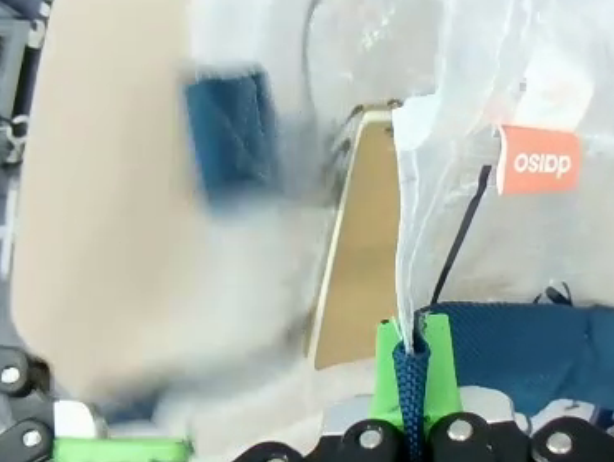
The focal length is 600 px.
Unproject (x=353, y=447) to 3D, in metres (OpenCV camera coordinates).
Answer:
(0.008, 0.039, 0.103)

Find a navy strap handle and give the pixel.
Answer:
[568, 355]

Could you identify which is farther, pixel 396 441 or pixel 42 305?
pixel 42 305

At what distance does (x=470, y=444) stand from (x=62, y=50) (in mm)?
634

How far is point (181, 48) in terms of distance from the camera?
501 mm

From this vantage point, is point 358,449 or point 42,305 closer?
point 358,449

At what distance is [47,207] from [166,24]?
28.8cm

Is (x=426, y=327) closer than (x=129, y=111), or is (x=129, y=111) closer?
(x=426, y=327)

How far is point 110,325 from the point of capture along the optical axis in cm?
62.9

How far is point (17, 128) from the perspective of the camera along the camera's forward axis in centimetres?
235.8

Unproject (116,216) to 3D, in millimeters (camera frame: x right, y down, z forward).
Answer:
(-192, -14, 589)

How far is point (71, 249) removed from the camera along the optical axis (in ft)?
2.125

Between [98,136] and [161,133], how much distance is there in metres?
0.100

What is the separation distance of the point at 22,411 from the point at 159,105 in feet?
1.347

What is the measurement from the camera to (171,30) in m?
0.505

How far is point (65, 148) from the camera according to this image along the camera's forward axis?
2.055 feet

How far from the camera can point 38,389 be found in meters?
0.158

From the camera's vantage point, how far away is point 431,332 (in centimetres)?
12.2
